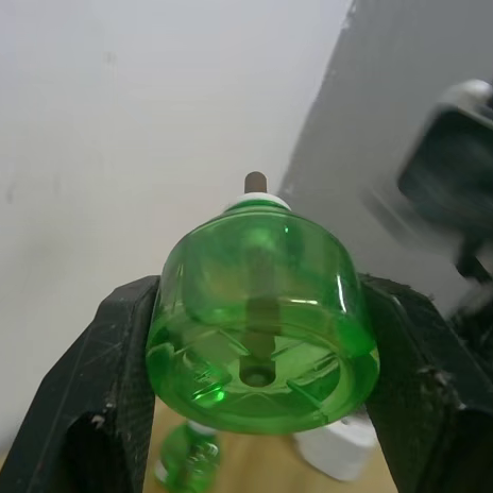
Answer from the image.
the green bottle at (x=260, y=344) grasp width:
1.9 in
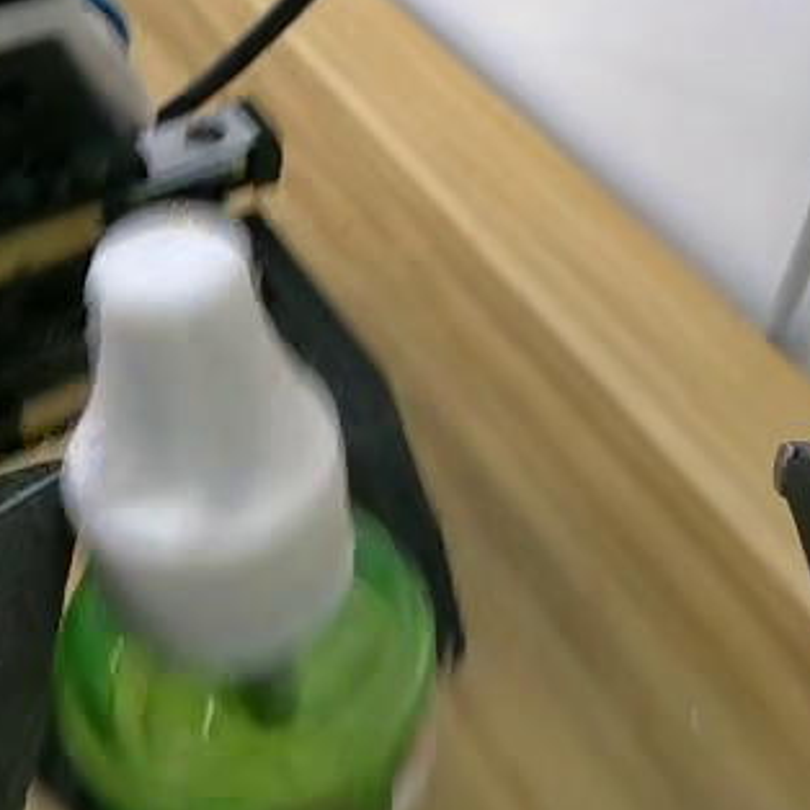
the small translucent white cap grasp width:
1.0 in
